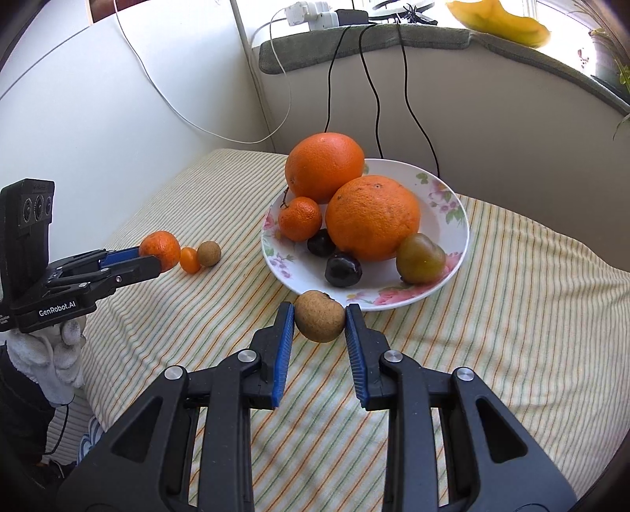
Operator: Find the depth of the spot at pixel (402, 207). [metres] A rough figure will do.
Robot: 0.16
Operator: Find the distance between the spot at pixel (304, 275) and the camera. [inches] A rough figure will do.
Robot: 7
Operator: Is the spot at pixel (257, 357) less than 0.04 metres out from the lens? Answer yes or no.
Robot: no
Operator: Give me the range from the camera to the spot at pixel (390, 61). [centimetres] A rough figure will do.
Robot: 28
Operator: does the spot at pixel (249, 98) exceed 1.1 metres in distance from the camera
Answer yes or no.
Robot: no
